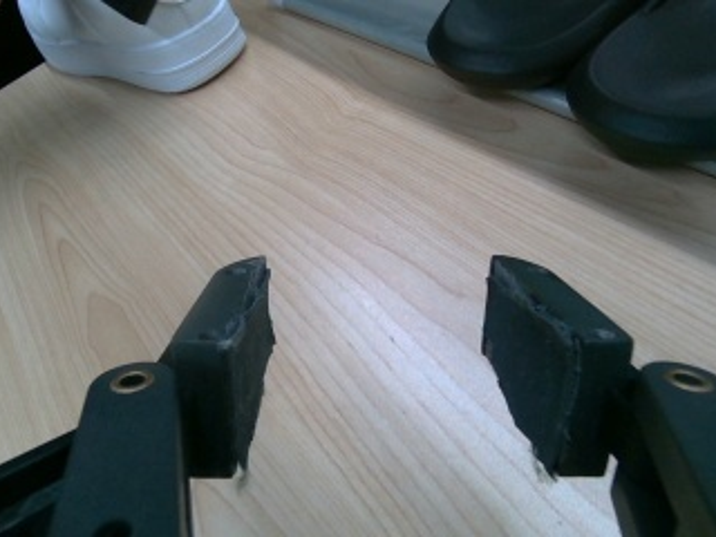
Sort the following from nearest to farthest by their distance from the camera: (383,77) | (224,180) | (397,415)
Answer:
1. (397,415)
2. (224,180)
3. (383,77)

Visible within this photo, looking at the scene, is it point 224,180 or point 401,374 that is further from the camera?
point 224,180

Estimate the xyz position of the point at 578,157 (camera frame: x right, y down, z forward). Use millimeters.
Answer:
(104, -53, 234)

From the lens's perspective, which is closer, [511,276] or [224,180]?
[511,276]

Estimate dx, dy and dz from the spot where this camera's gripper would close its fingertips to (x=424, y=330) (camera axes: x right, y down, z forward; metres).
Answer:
(0.023, 0.019, 0.088)

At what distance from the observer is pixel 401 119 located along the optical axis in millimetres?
280

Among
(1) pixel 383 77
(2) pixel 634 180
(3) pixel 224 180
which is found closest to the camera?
(2) pixel 634 180

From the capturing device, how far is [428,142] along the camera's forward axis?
263 mm

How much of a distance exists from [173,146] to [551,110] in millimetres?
232

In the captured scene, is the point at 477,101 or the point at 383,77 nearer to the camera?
the point at 477,101

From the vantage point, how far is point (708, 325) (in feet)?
0.580

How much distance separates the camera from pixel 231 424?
0.071 metres

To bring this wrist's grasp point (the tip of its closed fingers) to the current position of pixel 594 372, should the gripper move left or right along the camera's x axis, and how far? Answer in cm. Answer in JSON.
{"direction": "right", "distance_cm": 3.0}

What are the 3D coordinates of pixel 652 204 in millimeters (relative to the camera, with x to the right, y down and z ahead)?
(125, -27, 210)

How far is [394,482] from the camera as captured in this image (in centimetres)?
17.0

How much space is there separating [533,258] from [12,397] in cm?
25.4

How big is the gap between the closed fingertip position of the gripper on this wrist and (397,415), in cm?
8.7

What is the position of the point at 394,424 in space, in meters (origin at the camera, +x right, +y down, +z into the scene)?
(0.014, 0.058, 0.182)

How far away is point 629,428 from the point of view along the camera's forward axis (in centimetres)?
7.0

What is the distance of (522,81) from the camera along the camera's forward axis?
23.8cm

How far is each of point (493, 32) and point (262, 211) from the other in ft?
0.488

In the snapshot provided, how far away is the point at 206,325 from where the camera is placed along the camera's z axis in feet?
0.240

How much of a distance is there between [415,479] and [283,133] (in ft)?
0.701

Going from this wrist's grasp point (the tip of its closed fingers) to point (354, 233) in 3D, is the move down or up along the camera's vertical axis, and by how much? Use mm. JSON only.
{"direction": "up", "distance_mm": 23}

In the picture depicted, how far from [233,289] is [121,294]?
19.6 centimetres

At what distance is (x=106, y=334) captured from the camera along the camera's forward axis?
0.784ft

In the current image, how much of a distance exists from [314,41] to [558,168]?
21.0 centimetres
